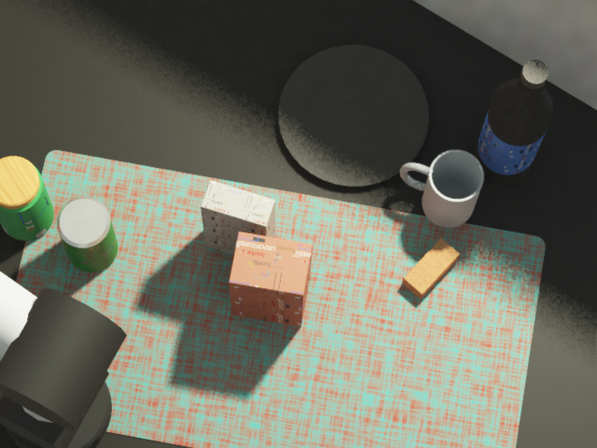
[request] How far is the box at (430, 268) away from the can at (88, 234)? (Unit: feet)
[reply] 1.4 feet
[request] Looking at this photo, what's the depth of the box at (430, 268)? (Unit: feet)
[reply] 7.5 feet
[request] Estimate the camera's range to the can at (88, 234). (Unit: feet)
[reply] 7.2 feet
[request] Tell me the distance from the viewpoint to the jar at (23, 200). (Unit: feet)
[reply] 7.1 feet
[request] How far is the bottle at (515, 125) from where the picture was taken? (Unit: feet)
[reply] 7.0 feet
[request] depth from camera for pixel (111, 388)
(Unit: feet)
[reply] 7.4 feet
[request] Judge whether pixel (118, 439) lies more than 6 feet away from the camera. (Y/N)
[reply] Y
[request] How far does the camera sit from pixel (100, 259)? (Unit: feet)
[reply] 7.4 feet
